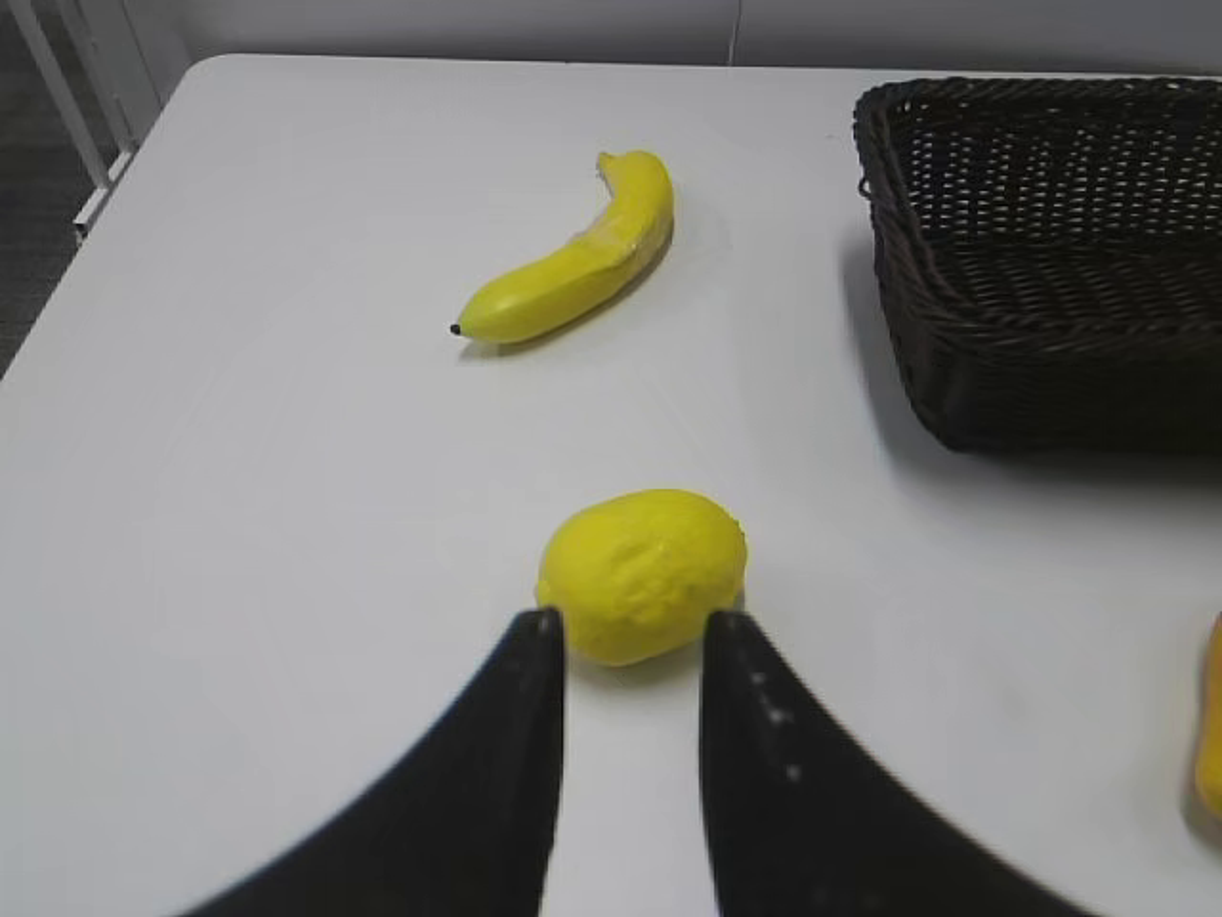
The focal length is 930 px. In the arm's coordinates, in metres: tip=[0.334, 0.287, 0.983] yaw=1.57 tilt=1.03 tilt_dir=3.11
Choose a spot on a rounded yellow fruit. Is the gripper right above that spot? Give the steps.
Rounded yellow fruit: pixel (640, 575)
Where the gripper would land: below the image
Error right in the image ≈ 0.017 m
Error up in the image ≈ 0.123 m
Image right, in the arm's axes = (cos(yaw), sin(yaw)) = (cos(1.57), sin(1.57)) = (0.001, 1.000)
Image up, in the arm's axes = (-sin(yaw), cos(yaw)) = (-1.000, 0.001)
Move = error right × image right + error up × image up = 0.017 × (0.001, 1.000) + 0.123 × (-1.000, 0.001) = (-0.123, 0.017) m
Goal = tip + move = (0.334, 0.287) + (-0.123, 0.017) = (0.211, 0.304) m
Length of the move = √((-0.123)² + 0.017²) = 0.124 m
Lined up (within 0.02 m)? 0.124 ≥ 0.02, so no
